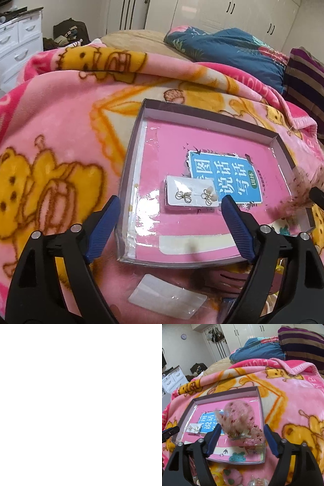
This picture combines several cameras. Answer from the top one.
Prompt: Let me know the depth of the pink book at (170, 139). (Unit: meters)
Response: Around 0.242 meters.

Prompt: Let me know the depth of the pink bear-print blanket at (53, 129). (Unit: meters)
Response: Around 0.205 meters.

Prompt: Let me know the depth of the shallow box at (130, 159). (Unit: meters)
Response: Around 0.174 meters.

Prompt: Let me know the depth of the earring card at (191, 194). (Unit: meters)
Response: Around 0.175 meters.

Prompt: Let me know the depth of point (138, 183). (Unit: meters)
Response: Around 0.188 meters.

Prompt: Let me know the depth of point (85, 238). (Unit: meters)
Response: Around 0.068 meters.

